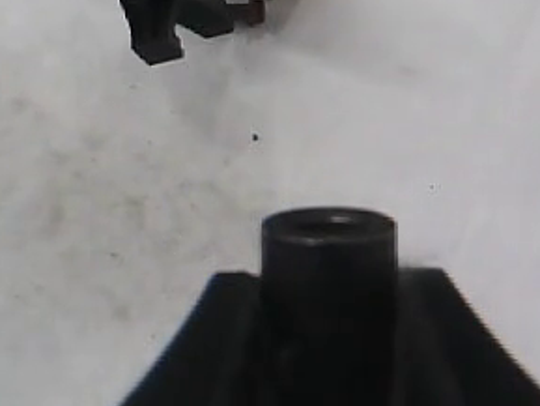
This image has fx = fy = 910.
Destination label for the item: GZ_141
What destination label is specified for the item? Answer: GZ_141
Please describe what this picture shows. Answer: The picture shows a black cylindrical object between dark angled parts at the bottom, with part of another dark object at the top edge, against a pale, lightly marked surface.
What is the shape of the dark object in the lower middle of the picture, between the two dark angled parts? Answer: It is cylindrical, with a round top.
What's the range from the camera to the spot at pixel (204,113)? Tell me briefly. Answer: Approximately 55 cm.
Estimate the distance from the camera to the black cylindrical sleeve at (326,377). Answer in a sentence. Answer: It's about 11 cm away.
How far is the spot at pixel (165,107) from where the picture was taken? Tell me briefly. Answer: Somewhere near 55 cm.
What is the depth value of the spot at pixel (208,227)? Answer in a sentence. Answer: I'd estimate 52 cm.
